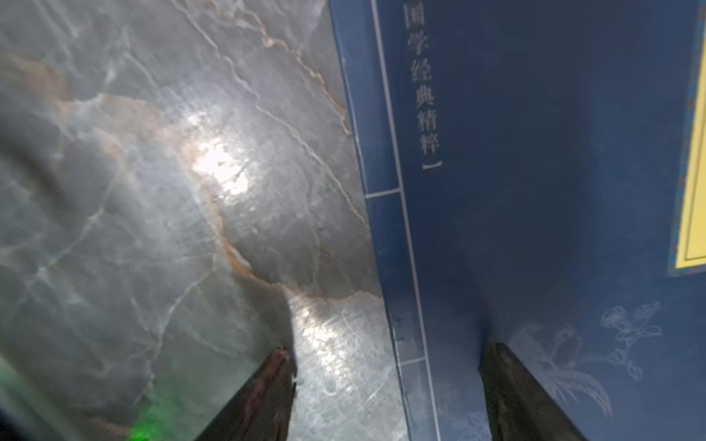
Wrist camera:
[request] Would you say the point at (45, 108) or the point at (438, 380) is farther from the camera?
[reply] That would be the point at (438, 380).
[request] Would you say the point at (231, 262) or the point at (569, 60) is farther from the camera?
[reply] That would be the point at (231, 262).
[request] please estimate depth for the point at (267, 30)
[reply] Depth: 7.2 cm.
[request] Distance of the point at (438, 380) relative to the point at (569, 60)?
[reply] Close to 9.3 cm.
